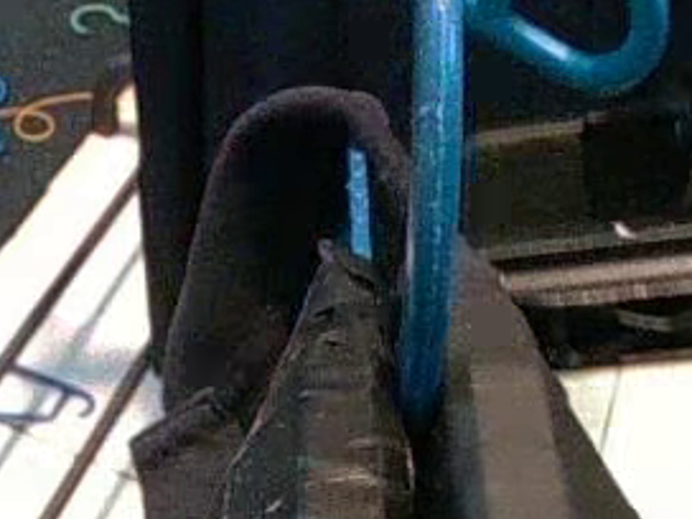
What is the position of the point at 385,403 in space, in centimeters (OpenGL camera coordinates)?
(0.3, -1.0, -7.7)

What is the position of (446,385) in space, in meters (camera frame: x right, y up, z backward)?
(0.007, -0.009, -0.076)

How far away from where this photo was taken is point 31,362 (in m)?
0.926

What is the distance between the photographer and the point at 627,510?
6.9 centimetres

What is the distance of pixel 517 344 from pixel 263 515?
0.93 inches

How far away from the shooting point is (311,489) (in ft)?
0.224

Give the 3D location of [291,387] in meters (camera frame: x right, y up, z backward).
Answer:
(-0.004, -0.010, -0.078)

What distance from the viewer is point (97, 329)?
95.3 centimetres

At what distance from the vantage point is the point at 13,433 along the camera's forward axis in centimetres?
88.8

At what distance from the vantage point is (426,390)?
76 mm

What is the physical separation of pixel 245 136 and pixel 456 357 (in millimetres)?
73

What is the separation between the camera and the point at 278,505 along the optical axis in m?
0.069

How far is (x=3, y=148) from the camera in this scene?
1.059 m

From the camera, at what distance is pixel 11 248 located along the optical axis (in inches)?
39.19
